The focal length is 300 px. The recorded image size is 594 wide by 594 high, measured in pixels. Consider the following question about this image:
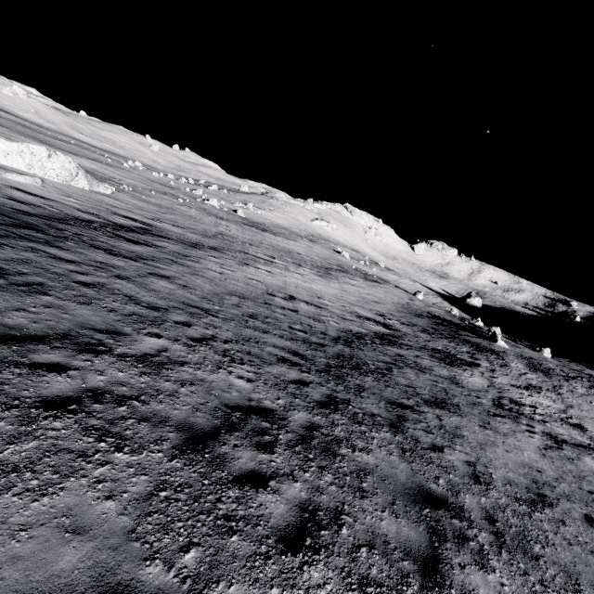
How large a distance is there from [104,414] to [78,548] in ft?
6.96

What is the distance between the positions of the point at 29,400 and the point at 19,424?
532 millimetres

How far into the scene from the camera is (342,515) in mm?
4801

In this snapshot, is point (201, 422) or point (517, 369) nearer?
point (201, 422)

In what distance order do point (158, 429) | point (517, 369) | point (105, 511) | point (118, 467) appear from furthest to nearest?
point (517, 369), point (158, 429), point (118, 467), point (105, 511)

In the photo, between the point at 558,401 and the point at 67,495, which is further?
the point at 558,401

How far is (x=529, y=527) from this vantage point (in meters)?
6.46

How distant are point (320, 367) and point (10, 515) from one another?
834cm

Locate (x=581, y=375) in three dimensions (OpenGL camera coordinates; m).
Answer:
(25.94, -7.15, -27.08)

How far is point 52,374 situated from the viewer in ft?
17.1

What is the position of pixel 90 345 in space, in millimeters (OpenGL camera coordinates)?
(-4484, -1058, -6449)

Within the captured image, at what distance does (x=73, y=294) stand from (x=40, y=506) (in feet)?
21.6

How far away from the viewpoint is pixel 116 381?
5.70 metres

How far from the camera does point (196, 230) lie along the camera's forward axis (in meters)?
28.2

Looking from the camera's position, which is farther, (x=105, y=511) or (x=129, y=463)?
(x=129, y=463)

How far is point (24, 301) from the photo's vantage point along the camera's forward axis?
23.2 ft

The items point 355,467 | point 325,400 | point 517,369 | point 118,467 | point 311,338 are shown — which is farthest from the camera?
point 517,369

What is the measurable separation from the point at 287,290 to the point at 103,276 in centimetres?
1143

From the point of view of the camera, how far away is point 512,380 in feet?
65.2

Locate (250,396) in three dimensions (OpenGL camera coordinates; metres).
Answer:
(-1.12, -2.39, -7.10)

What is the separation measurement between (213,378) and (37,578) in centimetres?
454

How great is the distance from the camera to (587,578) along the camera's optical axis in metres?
5.66

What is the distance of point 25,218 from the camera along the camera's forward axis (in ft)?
42.5
